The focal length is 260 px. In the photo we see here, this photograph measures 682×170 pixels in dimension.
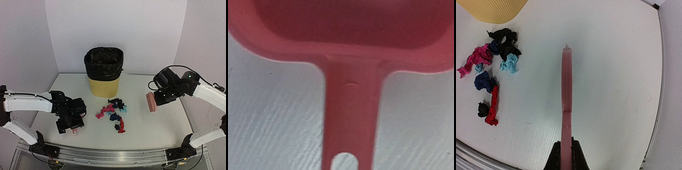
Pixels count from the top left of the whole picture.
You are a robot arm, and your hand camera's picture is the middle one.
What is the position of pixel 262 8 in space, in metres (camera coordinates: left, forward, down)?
(0.044, 0.139, -0.044)

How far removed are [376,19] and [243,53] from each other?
80 mm

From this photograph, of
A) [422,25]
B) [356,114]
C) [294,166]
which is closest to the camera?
[356,114]

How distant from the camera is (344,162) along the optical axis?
0.540 ft

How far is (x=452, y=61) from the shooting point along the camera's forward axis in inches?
4.81

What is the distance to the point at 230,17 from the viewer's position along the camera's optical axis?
114 millimetres

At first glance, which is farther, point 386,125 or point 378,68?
point 386,125

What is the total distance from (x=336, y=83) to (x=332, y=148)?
0.03 m

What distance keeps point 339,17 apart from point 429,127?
0.09 m

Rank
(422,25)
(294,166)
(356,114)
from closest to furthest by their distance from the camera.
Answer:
(356,114) < (422,25) < (294,166)

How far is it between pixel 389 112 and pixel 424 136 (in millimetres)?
30

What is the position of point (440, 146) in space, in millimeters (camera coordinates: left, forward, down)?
(-67, 162, 41)

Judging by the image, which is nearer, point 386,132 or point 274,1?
point 274,1

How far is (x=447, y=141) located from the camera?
0.16 meters

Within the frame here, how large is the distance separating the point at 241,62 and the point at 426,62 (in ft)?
0.35

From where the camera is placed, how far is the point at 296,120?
0.519ft

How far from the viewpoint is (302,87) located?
153 millimetres

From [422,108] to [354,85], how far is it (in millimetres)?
59

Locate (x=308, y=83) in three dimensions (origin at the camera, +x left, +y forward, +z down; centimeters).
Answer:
(1.9, 15.2, -0.1)

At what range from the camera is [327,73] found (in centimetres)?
11.7

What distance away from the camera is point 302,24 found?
0.466ft

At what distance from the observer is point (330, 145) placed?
120 mm
